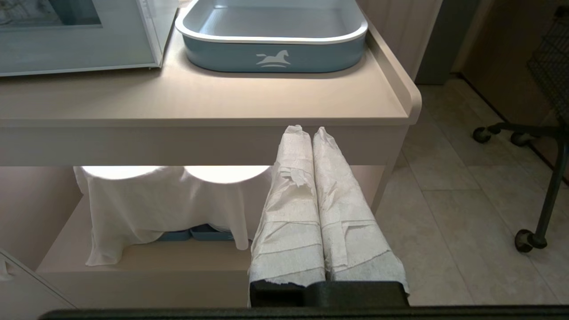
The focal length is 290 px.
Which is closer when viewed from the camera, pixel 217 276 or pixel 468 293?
pixel 217 276

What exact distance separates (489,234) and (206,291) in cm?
119.0

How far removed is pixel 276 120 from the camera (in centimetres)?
40.6

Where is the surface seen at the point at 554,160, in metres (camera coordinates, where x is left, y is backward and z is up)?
(-1.384, -1.497, 0.014)

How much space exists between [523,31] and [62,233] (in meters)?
2.252

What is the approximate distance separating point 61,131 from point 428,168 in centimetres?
150.6

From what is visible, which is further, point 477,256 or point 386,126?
point 477,256

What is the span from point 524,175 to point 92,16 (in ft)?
6.045

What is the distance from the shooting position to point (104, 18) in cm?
42.2

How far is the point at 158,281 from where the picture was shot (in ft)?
2.585

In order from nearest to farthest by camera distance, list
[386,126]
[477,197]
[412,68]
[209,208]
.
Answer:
[386,126]
[209,208]
[412,68]
[477,197]

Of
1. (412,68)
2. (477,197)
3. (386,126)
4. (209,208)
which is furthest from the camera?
(477,197)

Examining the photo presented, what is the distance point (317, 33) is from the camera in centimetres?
61.4

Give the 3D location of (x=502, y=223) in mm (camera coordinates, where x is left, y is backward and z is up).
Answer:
(-966, -1291, -270)

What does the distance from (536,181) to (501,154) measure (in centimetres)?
20.1

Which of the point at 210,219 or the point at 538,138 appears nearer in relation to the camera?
the point at 210,219

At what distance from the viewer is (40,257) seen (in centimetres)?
75.7

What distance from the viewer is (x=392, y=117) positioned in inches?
16.11

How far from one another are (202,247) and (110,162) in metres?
0.402

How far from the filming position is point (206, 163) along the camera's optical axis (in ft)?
1.542

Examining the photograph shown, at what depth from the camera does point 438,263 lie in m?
1.162

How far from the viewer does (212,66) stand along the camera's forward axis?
49.1cm

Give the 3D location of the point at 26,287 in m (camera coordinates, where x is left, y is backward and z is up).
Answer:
(0.701, -0.784, -0.335)
